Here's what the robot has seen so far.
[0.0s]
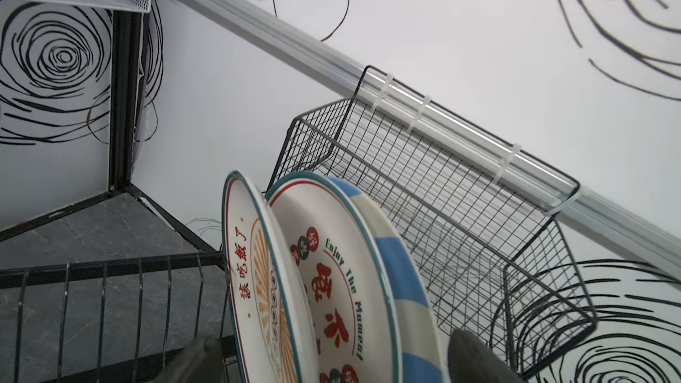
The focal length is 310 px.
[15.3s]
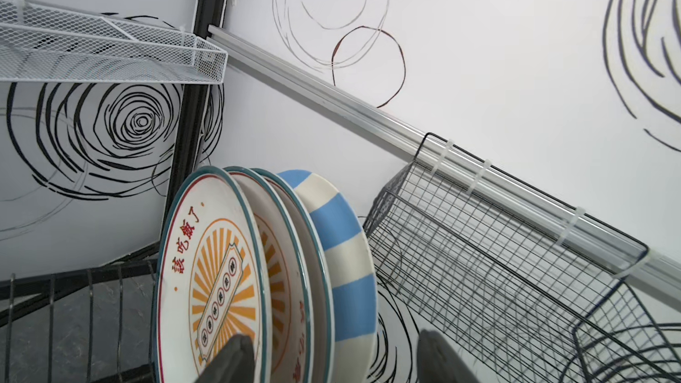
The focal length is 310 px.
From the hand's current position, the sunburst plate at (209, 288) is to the left.
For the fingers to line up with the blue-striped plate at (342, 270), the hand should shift 0.8cm right.
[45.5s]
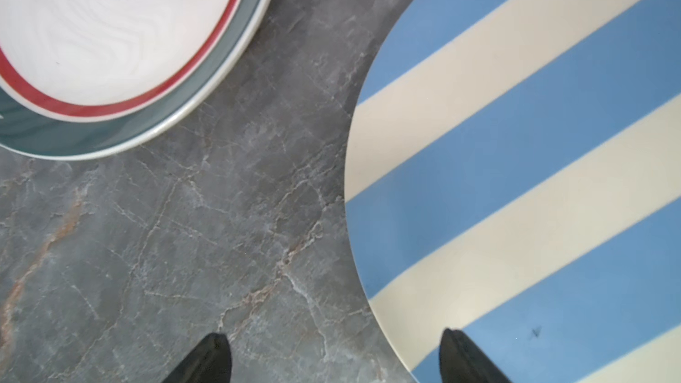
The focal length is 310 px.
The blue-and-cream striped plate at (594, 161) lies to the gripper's right.
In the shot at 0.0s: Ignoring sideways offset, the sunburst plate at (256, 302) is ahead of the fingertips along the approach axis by 11.4cm.
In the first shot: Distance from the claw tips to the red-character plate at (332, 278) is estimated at 10.3cm.
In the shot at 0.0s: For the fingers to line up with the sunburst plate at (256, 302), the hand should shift 6.0cm left.
